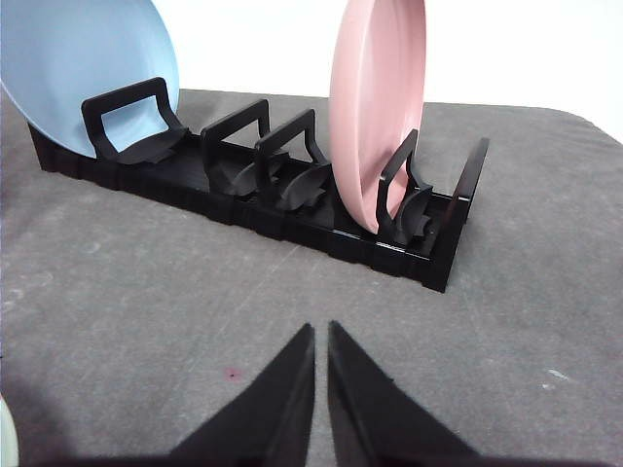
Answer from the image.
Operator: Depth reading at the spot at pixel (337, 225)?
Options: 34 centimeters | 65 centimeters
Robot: 34 centimeters
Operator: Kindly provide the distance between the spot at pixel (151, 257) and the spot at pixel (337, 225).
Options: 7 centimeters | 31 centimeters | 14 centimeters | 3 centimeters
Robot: 14 centimeters
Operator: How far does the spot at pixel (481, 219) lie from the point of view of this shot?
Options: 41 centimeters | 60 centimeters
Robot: 41 centimeters
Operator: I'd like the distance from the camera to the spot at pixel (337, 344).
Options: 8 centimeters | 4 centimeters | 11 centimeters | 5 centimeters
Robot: 11 centimeters
